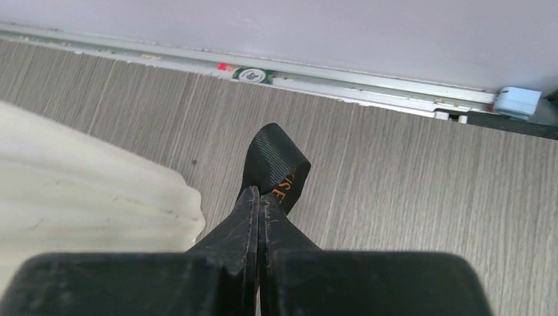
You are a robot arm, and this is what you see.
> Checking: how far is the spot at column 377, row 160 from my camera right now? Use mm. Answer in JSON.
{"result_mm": 253}
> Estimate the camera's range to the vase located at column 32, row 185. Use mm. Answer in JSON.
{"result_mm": 106}
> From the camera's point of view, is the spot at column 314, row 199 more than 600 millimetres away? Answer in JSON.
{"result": false}
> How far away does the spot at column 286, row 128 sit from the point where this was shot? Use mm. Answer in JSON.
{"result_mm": 271}
